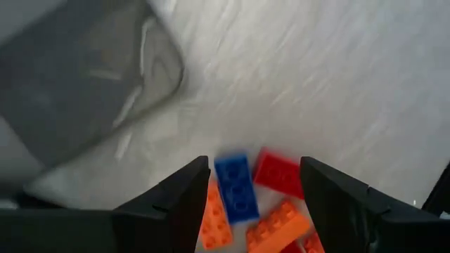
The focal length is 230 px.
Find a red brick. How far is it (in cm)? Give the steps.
Position in the image: (279, 173)
Endpoints: (275, 190), (287, 158)
Size in pixels = √((287 − 275)² + (190 − 158)²) = 34 px
Real size ≈ 3.2 cm
Depth = focal length × real size ÷ size in pixels = 230 × 3.2 ÷ 34 = 21.6 cm
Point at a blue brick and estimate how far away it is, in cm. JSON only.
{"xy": [235, 186], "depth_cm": 21.6}
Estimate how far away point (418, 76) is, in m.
0.23
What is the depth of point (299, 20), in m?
0.21
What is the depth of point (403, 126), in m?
0.23
